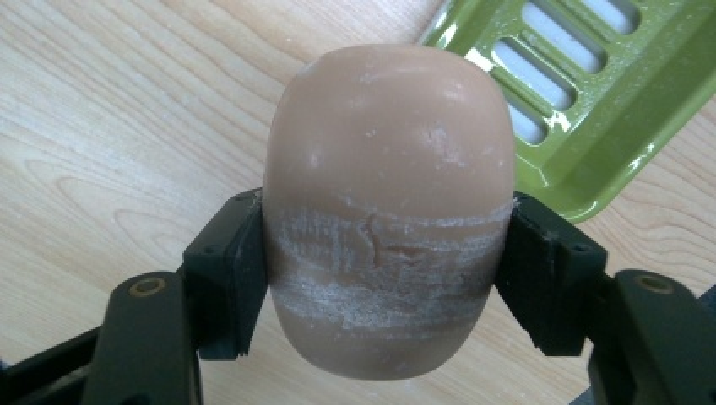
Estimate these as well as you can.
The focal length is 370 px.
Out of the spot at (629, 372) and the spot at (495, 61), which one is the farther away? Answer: the spot at (495, 61)
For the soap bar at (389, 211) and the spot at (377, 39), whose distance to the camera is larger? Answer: the spot at (377, 39)
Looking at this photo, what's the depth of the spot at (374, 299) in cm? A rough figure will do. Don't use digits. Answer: eight centimetres
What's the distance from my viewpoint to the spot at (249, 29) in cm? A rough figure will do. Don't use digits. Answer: fifteen centimetres
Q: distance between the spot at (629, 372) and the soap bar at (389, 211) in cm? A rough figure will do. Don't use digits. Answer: five centimetres
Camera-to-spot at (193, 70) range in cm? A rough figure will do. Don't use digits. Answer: sixteen centimetres
